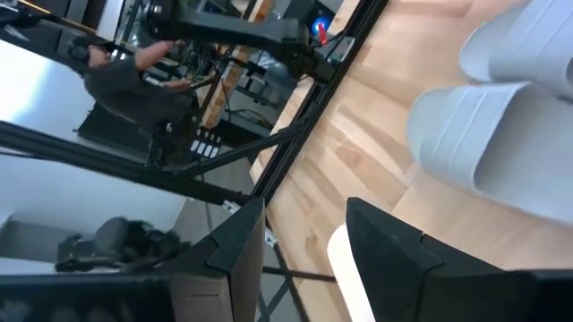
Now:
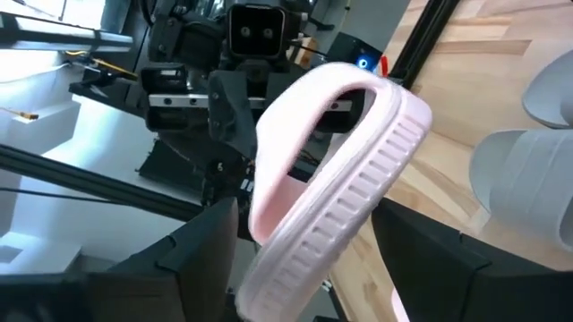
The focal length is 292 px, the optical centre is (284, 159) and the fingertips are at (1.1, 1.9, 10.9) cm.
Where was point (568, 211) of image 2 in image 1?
[482, 159]
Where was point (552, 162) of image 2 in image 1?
[475, 116]
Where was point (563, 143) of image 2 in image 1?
[485, 98]
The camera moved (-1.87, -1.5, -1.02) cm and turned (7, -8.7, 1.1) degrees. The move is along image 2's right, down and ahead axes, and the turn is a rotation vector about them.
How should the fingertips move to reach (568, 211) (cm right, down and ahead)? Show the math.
Same point in image 1: (482, 159)
Lens distortion: small, but the point shifts too little to triangulate reliably
Estimated depth ≈ 21.7 cm
Right of the camera ≈ 21.4 cm
Down from the camera ≈ 3.9 cm
Offset = (right, down, depth) - fingertips = (21.4, 3.9, 21.7) - (1.1, 1.9, 10.9) = (20.3, 2.0, 10.8) cm
Would closing now pinch that exact spot? no
